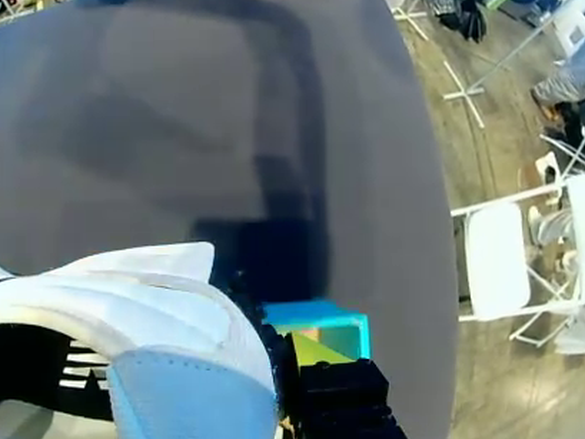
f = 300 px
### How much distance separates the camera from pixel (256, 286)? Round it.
about 38cm

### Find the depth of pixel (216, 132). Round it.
about 41cm

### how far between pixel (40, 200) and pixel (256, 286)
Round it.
about 35cm

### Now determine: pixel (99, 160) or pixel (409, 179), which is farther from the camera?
pixel (409, 179)

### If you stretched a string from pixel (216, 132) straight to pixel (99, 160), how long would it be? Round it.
about 18cm

